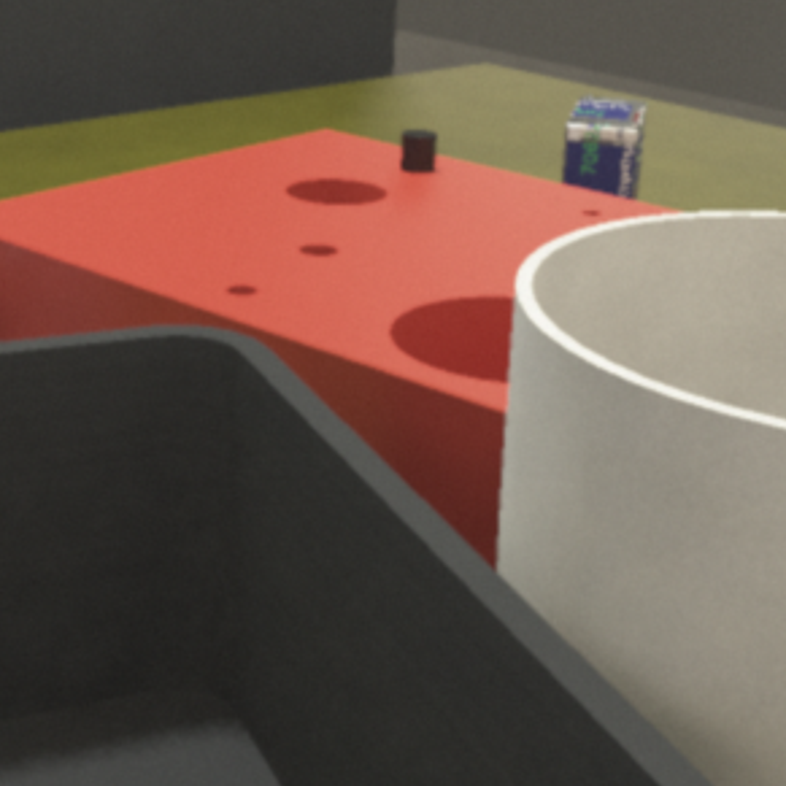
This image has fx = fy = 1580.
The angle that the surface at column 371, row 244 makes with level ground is 0 deg.
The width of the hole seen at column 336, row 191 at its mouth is 3 centimetres.
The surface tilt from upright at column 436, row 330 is 0 deg.
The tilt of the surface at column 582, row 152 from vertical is 0 deg.
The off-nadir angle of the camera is 68 deg.
